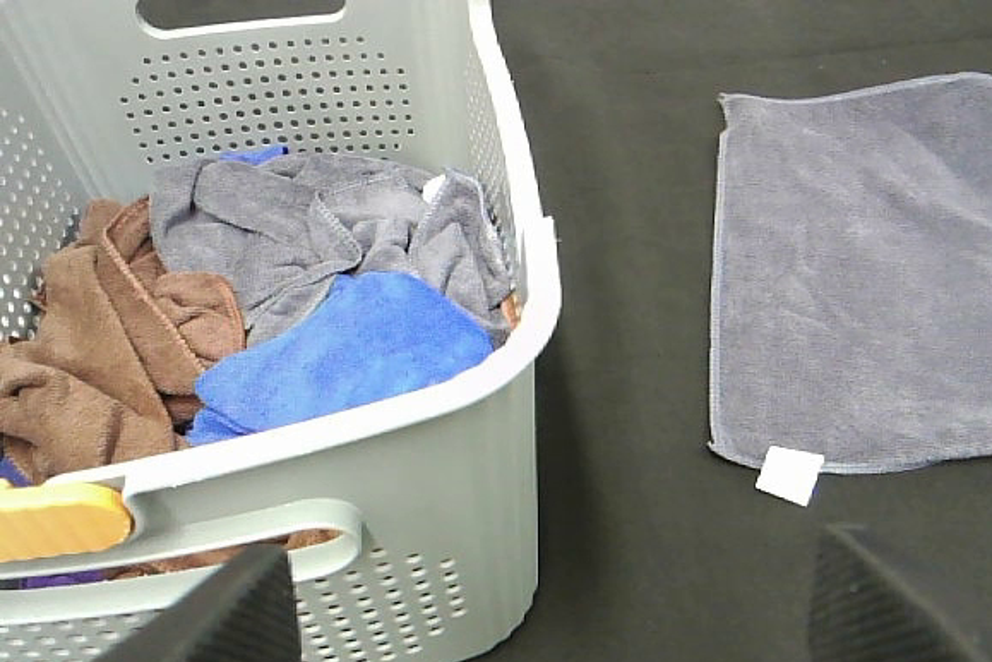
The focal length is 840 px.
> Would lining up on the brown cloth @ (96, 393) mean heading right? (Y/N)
N
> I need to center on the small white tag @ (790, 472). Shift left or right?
right
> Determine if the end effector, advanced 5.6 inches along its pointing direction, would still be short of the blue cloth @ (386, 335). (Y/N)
Y
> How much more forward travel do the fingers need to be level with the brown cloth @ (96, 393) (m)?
0.261 meters
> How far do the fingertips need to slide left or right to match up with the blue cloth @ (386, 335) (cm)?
left 7.4 centimeters
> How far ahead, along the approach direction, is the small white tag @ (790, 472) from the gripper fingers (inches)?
11.1 inches
